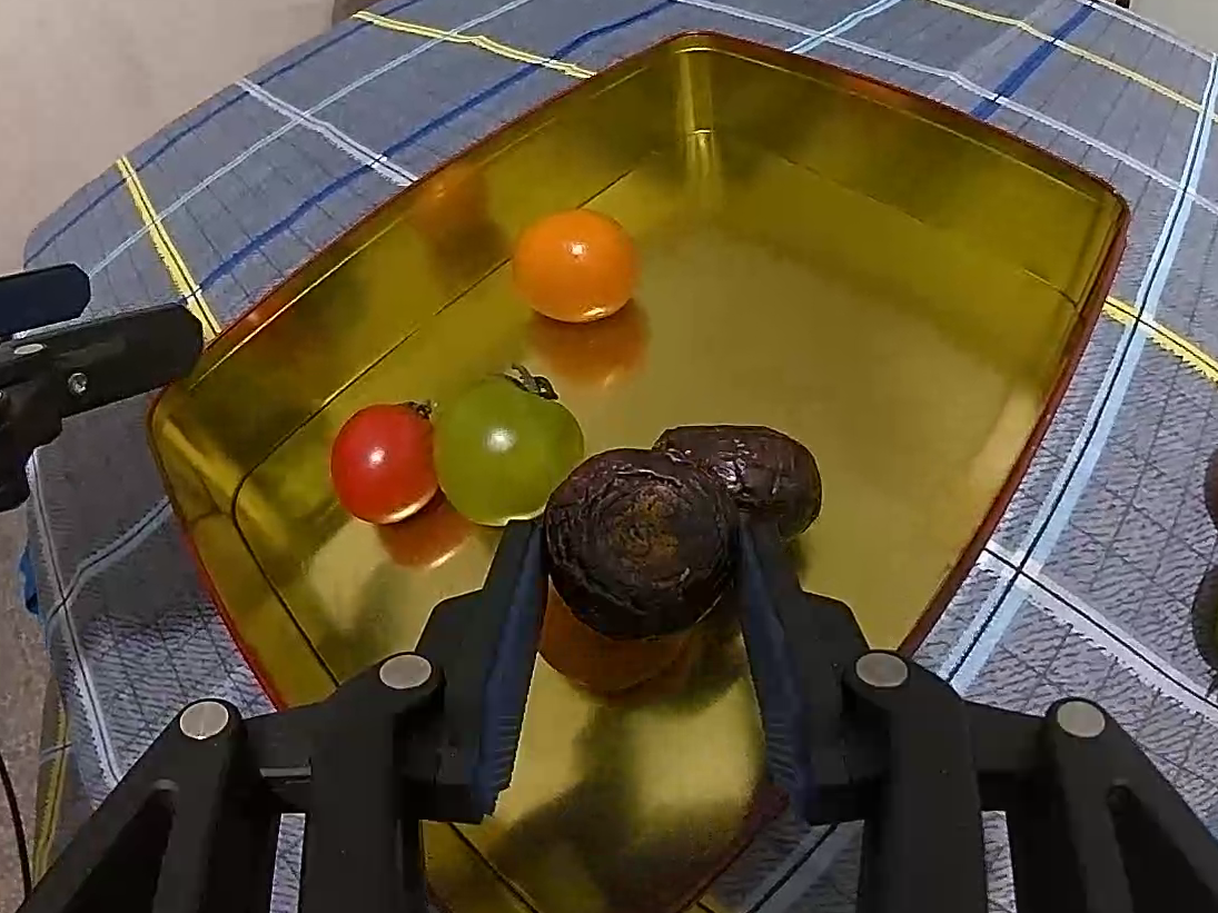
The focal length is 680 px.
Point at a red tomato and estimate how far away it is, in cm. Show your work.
Pixel: (385, 475)
Opposite edges: (376, 404), (389, 523)
Size in pixels = sqrt((389 - 376)^2 + (523 - 404)^2) = 120 px
True size: about 3.1 cm
Depth = focal length * true size / size in pixels = 680 * 3.1 / 120 = 17.6 cm
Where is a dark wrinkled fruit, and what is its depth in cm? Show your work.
Pixel: (768, 470)
Opposite edges: (699, 425), (818, 512)
Size in pixels = sqrt((818 - 699)^2 + (512 - 425)^2) = 147 px
True size: about 3.2 cm
Depth = focal length * true size / size in pixels = 680 * 3.2 / 147 = 14.8 cm
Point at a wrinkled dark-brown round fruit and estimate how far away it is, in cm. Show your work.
Pixel: (639, 531)
Opposite edges: (545, 544), (733, 544)
Size in pixels = 733 - 545 = 188 px
True size: about 3.2 cm
Depth = focal length * true size / size in pixels = 680 * 3.2 / 188 = 11.6 cm
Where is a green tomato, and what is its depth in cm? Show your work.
Pixel: (503, 440)
Opposite edges: (452, 504), (540, 395)
Size in pixels = sqrt((540 - 452)^2 + (504 - 395)^2) = 140 px
True size: about 3.4 cm
Depth = focal length * true size / size in pixels = 680 * 3.4 / 140 = 16.5 cm
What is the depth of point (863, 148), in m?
0.224
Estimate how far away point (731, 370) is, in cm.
19.7
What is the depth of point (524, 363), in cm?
20.8
